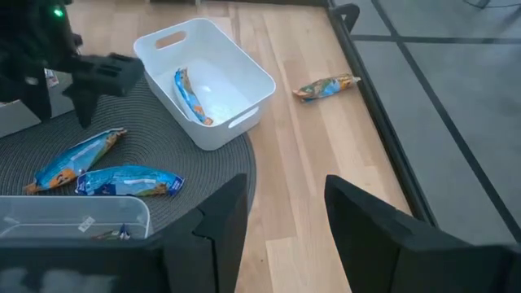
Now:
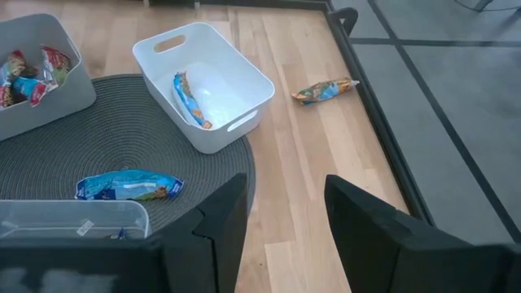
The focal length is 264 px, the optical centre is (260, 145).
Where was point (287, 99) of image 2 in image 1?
[288, 96]
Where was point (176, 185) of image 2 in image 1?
[176, 183]
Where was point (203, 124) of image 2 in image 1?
[203, 120]
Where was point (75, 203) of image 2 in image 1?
[75, 198]
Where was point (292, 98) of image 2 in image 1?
[293, 94]
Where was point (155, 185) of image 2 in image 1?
[155, 182]
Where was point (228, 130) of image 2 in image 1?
[229, 127]
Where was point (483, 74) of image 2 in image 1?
[484, 71]
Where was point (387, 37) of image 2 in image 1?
[389, 34]
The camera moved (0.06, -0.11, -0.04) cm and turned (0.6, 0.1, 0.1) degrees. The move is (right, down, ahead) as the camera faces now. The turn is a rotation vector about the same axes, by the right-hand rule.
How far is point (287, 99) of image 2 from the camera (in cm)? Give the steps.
In image 1: (288, 96)
Lens distortion: small
Without the rotation = (288, 96) rotated by (-0.6, -0.1, -0.1) degrees = (287, 99)
Parallax in x = 287 - 287 = 0 px, too small to triangulate
Estimated depth: about 49.9 cm
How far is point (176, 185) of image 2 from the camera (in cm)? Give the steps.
In image 1: (176, 183)
Lens distortion: small
Without the rotation = (176, 183) rotated by (-0.6, -0.1, -0.1) degrees = (175, 186)
Parallax in x = 175 - 176 = -1 px, too small to triangulate
Estimated depth: about 36.3 cm
